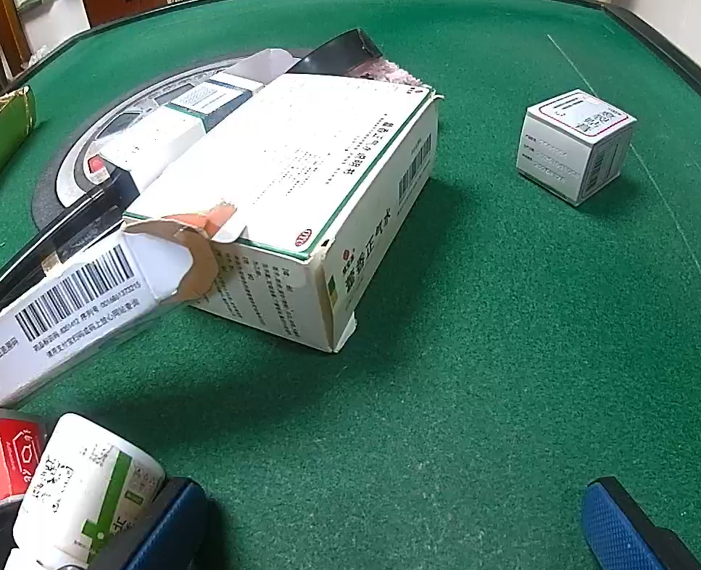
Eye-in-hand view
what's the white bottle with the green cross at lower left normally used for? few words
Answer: holding pills or medicine
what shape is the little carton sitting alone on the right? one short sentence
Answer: It's roughly a cube.
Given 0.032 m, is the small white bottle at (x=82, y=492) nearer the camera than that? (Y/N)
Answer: N
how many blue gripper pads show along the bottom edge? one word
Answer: Two
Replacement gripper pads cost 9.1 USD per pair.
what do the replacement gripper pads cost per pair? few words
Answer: 9.1 USD
